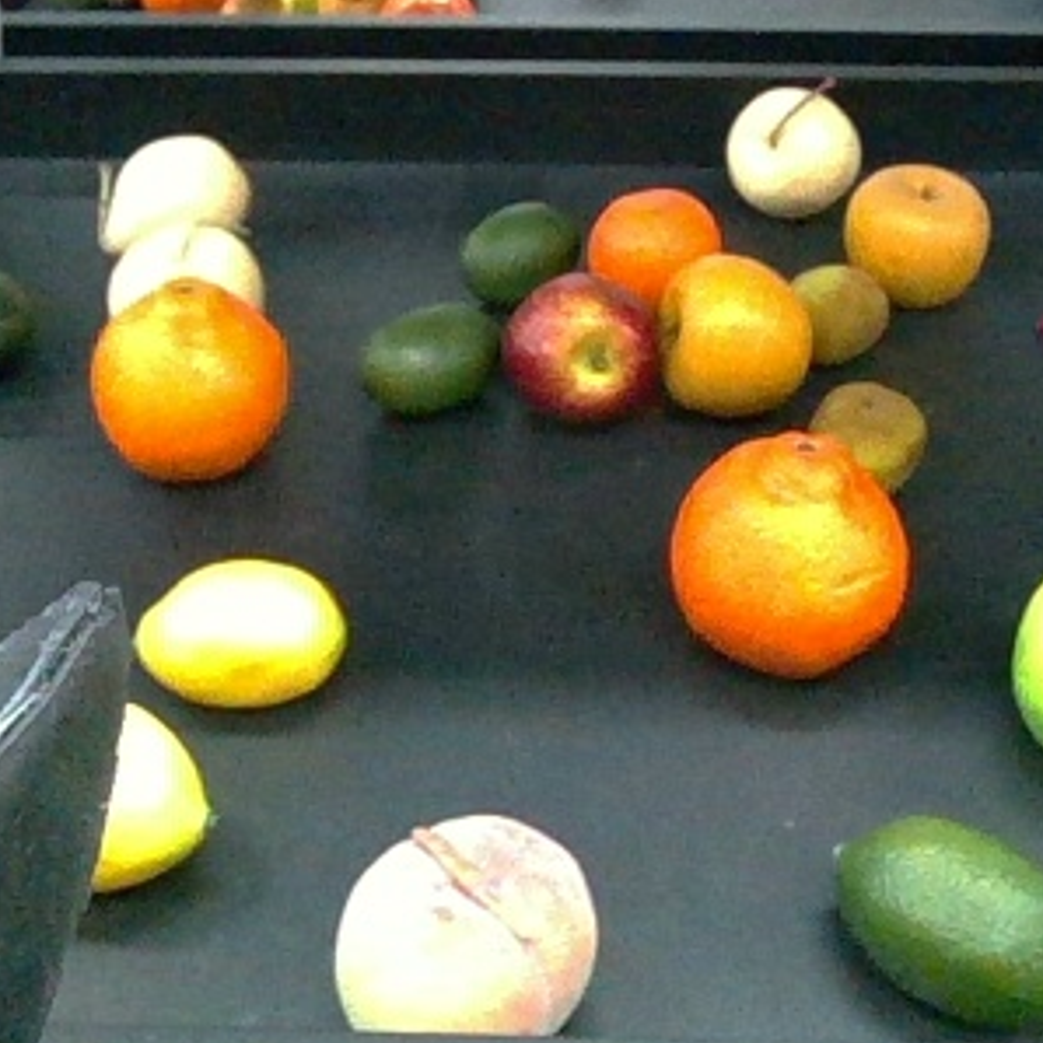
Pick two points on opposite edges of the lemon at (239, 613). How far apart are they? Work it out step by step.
Actual size ≈ 5.8 cm
Endpoints: (239, 558), (239, 705)
Apparent size = 705 - 558 = 147 px
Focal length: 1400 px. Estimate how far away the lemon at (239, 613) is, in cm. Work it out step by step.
Depth = focal length · actual size / apparent size = 1400 · 5.8 / 147 = 55.2 cm
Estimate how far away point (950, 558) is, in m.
0.658
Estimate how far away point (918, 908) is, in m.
0.443
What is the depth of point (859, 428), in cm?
68.1
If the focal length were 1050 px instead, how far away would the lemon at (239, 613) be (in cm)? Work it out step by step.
Depth = focal length · actual size / apparent size = 1050 · 5.8 / 147 = 41.4 cm
